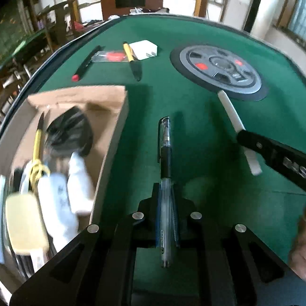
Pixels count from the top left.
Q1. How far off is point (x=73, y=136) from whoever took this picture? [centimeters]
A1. around 14.2 centimeters

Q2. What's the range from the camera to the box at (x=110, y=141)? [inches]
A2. around 4.8 inches

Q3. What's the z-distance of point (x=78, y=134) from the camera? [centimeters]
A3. around 14.4 centimeters

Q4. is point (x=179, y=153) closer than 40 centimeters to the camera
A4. yep

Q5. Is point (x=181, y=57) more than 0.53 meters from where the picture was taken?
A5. nope

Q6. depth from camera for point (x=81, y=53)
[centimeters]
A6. around 28.8 centimeters

